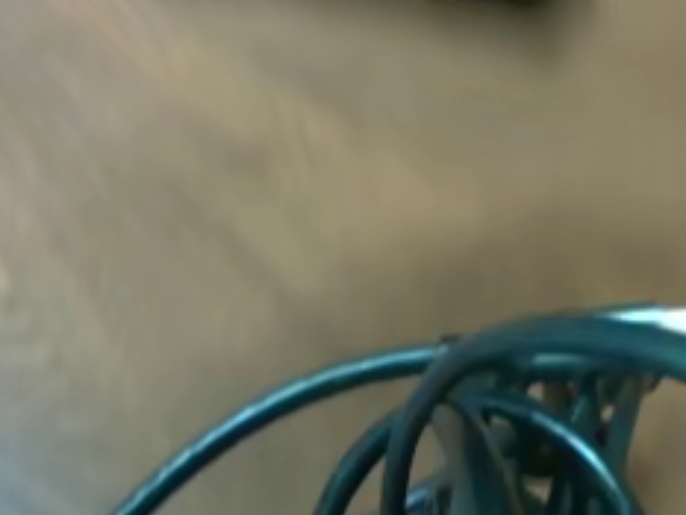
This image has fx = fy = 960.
the spot at pixel x=266, y=66 camera range (meters)	0.56
est. distance the spot at pixel x=222, y=416 to the spot at pixel x=136, y=148 (meters)	0.23
the spot at pixel x=266, y=66 → the spot at pixel x=478, y=242 length (meters)	0.24
